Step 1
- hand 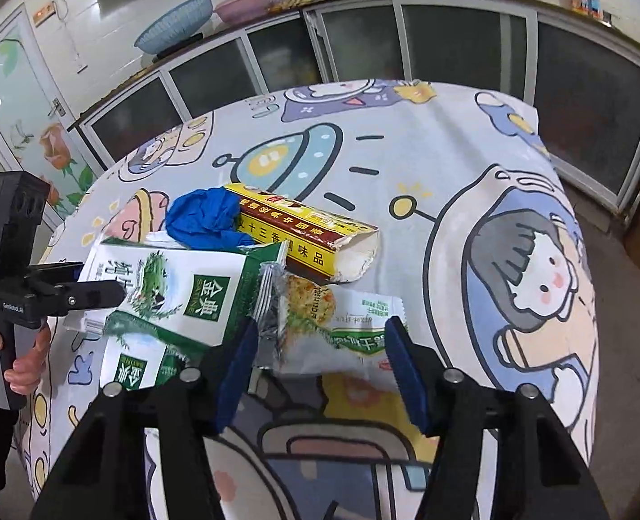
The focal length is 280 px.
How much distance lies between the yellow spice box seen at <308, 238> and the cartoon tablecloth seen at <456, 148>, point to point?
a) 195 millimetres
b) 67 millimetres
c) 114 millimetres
a
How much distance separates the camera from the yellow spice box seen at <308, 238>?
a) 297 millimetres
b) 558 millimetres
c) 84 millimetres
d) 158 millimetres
d
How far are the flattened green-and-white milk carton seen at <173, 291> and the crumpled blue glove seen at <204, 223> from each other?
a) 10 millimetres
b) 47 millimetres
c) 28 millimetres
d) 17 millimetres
b
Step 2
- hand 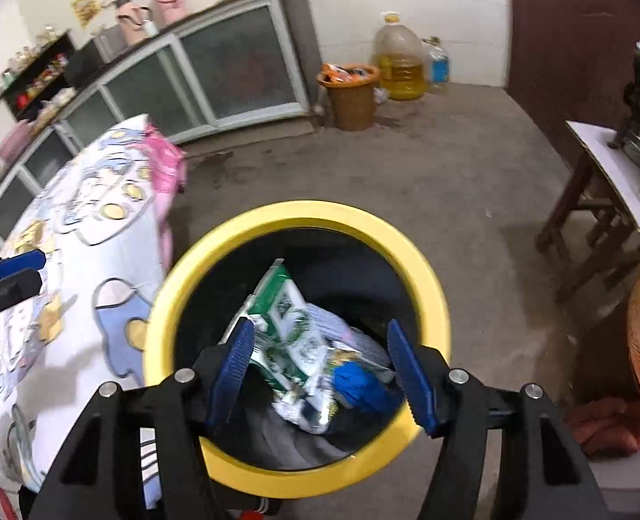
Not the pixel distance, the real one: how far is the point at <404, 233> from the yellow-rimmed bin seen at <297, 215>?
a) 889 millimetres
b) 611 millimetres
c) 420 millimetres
b
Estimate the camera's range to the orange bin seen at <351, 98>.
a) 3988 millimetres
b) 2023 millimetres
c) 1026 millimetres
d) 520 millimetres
c
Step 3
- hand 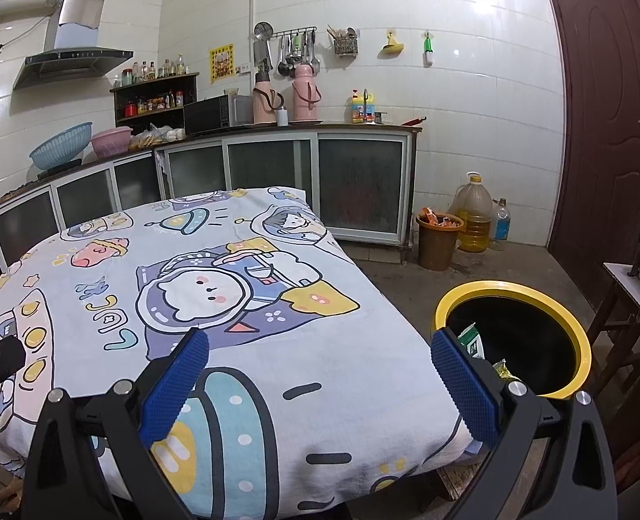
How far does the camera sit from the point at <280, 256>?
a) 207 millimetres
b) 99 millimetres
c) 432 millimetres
c
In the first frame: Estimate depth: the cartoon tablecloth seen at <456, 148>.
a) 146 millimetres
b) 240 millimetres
b
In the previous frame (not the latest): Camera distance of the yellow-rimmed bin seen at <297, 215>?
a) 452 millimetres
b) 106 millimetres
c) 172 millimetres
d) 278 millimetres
d
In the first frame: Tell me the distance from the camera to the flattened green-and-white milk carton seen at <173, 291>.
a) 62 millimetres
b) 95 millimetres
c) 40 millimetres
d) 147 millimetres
d
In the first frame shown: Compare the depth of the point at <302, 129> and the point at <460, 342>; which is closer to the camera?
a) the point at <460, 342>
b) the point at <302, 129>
a
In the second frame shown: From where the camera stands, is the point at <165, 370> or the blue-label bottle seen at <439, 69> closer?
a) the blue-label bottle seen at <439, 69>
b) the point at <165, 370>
b
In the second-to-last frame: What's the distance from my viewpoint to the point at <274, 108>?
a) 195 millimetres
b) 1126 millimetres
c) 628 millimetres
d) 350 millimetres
b
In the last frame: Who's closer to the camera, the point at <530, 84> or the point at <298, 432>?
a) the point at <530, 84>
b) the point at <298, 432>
b
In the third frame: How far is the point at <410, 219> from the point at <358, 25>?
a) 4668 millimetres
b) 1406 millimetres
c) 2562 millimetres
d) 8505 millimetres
b
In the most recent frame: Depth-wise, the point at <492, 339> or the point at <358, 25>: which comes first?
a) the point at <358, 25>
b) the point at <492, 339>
b
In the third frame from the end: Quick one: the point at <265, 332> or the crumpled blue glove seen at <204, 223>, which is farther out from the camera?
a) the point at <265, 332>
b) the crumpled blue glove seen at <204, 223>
b
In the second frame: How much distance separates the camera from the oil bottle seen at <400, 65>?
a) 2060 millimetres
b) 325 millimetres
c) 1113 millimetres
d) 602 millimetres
c
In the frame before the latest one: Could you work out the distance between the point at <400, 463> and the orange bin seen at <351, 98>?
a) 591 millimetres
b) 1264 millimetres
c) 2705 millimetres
b
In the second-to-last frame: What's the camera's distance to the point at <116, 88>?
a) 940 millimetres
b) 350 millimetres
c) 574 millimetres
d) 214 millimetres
a
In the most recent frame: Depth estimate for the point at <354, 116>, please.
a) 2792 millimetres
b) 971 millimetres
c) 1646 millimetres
c
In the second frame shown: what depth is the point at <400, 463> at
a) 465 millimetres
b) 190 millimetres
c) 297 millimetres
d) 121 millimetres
a
